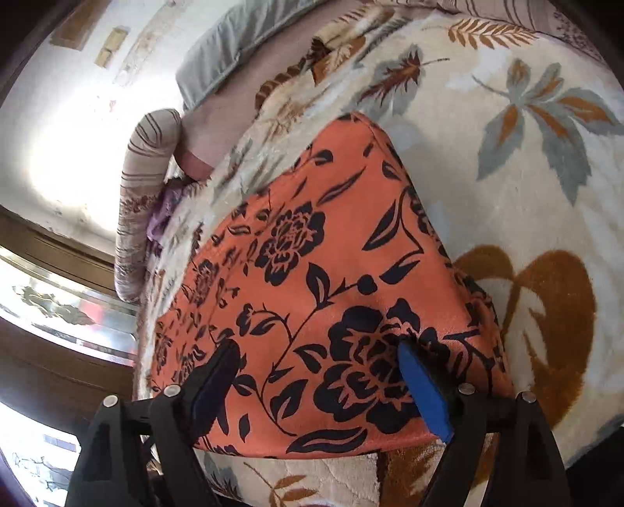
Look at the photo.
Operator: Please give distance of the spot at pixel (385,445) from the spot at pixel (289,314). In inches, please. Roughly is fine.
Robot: Roughly 4 in in a straight line.
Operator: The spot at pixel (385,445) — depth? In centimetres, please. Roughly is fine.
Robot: I'd estimate 8 cm.
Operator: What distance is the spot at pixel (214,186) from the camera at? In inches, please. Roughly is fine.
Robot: Roughly 21 in.
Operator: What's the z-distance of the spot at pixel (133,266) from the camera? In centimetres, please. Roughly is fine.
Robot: Roughly 70 cm.
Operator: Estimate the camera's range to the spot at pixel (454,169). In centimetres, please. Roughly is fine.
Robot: Its depth is about 13 cm.
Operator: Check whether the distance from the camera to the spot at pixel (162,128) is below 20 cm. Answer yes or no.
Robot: no
